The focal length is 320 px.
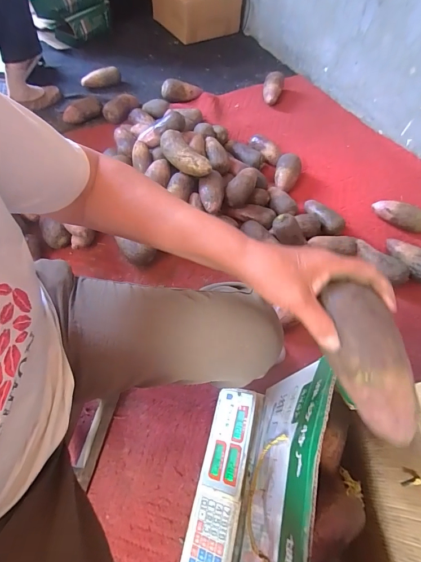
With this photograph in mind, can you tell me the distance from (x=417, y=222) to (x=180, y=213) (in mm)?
945

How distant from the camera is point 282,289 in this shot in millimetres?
287

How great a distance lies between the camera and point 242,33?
1.480 metres

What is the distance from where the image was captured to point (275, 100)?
126.1 cm

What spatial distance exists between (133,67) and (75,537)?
1.546 meters

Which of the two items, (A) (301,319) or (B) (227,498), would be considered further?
(B) (227,498)

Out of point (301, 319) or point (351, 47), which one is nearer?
point (301, 319)

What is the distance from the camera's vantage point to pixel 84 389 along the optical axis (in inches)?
17.90

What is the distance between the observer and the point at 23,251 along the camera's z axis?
0.295 m

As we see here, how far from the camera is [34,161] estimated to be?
263 mm

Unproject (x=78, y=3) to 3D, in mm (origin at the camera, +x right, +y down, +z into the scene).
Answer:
(-546, -1142, 1177)

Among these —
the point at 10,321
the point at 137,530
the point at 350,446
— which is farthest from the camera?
the point at 137,530

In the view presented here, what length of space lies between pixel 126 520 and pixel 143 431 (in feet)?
0.485

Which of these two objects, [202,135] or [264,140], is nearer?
[202,135]

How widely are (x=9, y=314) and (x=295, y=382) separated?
0.419m

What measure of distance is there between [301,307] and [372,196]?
1.011 metres

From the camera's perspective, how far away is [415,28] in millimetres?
981

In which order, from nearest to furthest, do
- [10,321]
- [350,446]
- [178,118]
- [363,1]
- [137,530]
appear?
[10,321], [350,446], [137,530], [178,118], [363,1]

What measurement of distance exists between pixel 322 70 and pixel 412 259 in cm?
92.9

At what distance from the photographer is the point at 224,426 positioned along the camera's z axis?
0.709 m

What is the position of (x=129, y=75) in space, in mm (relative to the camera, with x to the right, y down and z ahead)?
(-345, -877, 1262)

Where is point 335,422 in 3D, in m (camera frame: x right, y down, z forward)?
(0.208, 0.233, 0.575)

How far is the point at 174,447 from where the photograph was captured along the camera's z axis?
28.25 inches
